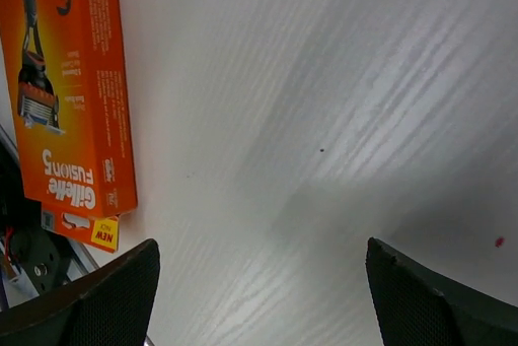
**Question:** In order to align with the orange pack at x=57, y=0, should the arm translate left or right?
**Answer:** My answer: left.

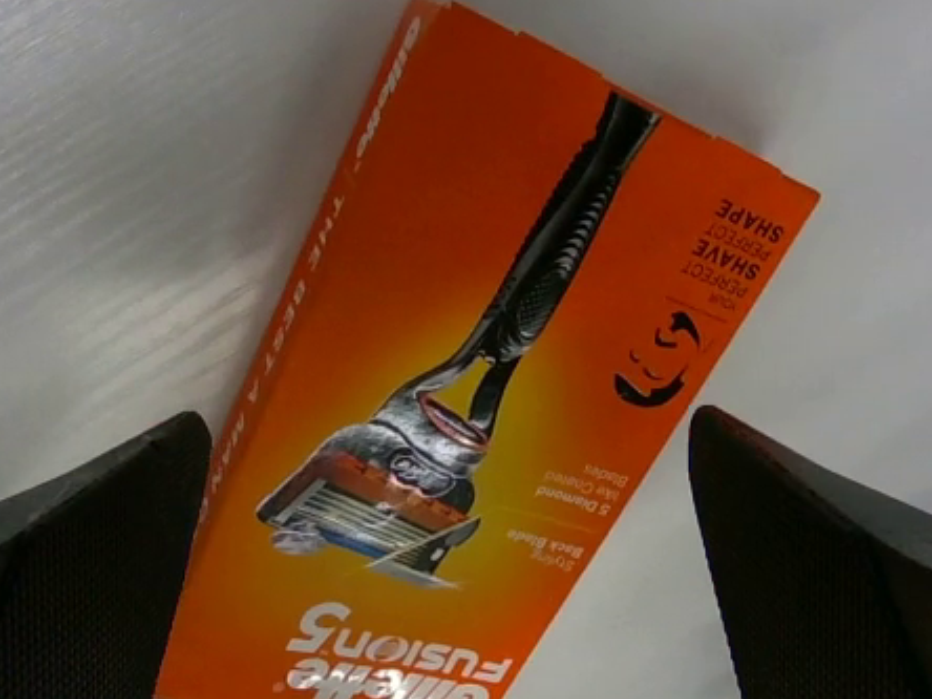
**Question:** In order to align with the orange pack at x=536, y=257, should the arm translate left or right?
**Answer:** My answer: right.

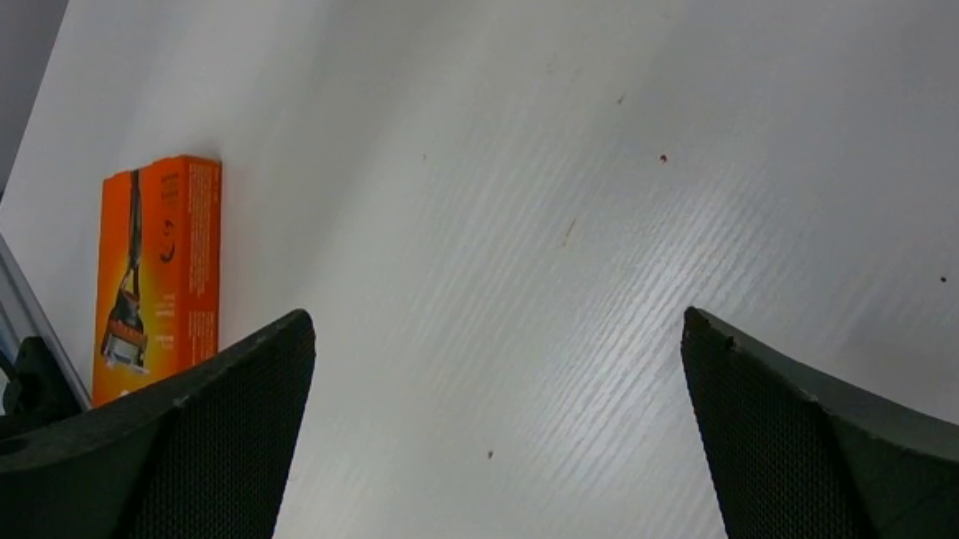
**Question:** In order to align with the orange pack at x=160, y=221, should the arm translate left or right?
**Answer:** My answer: left.

